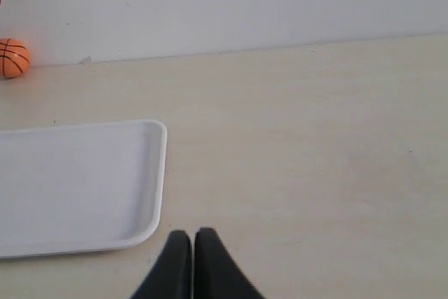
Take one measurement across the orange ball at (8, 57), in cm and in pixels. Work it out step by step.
Actual size ≈ 5.9 cm
Edges: (8, 38), (8, 78)
Apparent size = 78 − 38 = 40 px
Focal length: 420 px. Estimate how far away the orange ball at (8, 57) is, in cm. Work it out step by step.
Depth = focal length × actual size ÷ apparent size = 420 × 5.9 ÷ 40 = 62.0 cm
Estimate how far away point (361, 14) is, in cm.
61.6
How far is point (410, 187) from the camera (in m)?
0.377
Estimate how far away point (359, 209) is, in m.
0.362
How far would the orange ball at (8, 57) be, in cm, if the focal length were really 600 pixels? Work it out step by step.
Depth = focal length × actual size ÷ apparent size = 600 × 5.9 ÷ 40 = 88.5 cm
